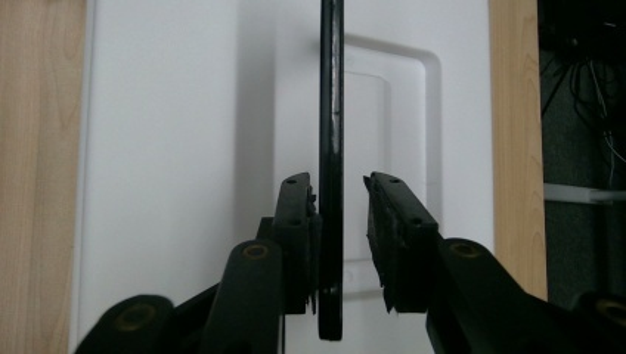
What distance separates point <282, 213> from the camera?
8.2 cm or so.

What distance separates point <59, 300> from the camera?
21.6 cm or so.

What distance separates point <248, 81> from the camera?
26.3 cm or so.

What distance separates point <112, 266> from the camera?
22.7 cm or so.

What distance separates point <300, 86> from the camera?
27.7 cm or so.

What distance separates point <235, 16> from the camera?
26.1 cm or so.

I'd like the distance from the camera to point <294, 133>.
That's 27.4 cm.

